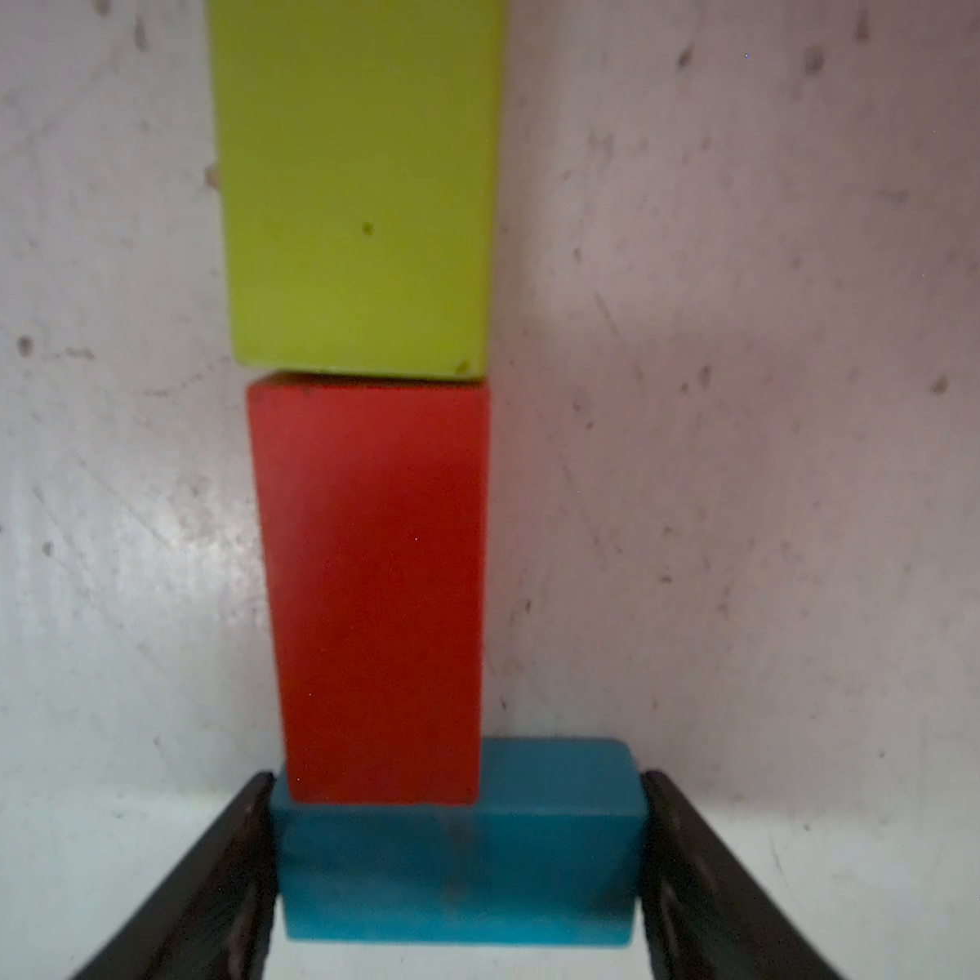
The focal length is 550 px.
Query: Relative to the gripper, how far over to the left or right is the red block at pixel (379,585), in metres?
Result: It comes to 0.013 metres left.
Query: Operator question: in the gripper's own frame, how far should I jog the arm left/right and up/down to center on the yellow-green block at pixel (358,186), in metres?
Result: It's 0.013 metres left and 0.089 metres up in the gripper's frame.
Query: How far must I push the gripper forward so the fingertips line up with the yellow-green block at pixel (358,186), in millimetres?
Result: Around 5 millimetres to go.
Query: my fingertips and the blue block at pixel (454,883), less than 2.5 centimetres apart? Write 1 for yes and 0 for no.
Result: 1
